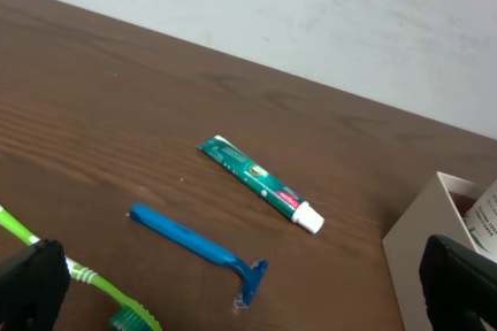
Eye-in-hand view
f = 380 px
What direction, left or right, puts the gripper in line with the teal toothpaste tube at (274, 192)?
To reach the teal toothpaste tube at (274, 192), the hand has to go right.
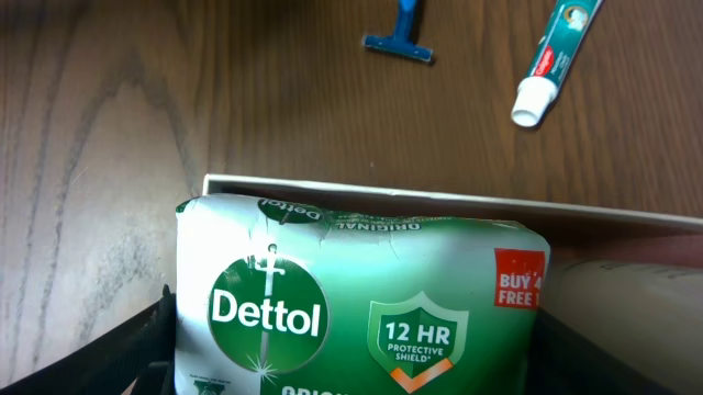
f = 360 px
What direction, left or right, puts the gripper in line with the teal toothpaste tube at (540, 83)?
To reach the teal toothpaste tube at (540, 83), the hand has to go right.
